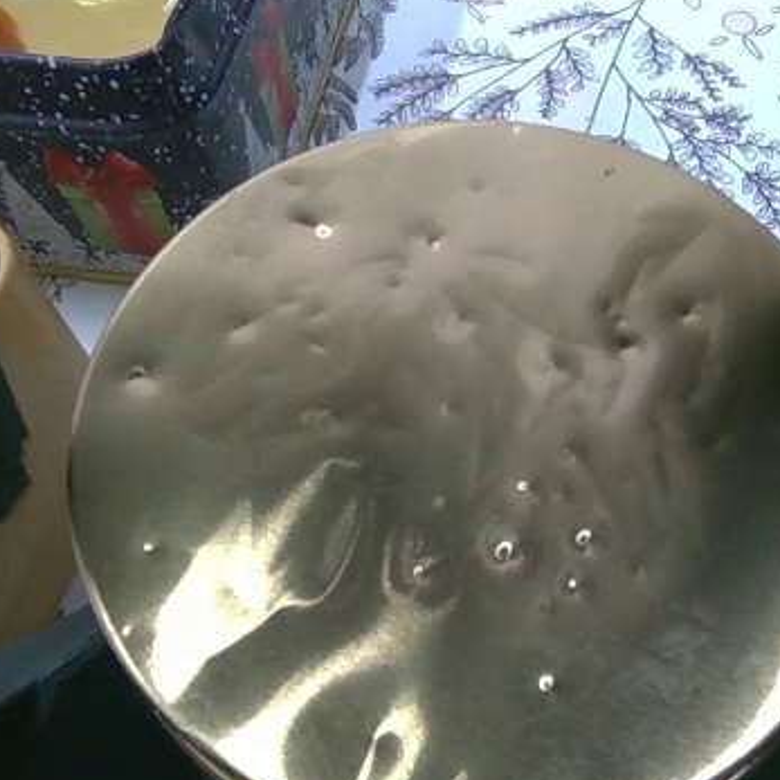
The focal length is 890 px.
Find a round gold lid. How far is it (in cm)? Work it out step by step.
Position in the image: (482, 441)
Edge pixels: (183, 231), (765, 744)
Apparent size = √((765 - 183)² + (744 - 231)²) = 776 px
Actual size ≈ 7.9 cm
Depth = focal length × actual size / apparent size = 890 × 7.9 / 776 = 9.1 cm
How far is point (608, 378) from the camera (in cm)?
9.0
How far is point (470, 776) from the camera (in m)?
0.073
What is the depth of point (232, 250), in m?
0.096
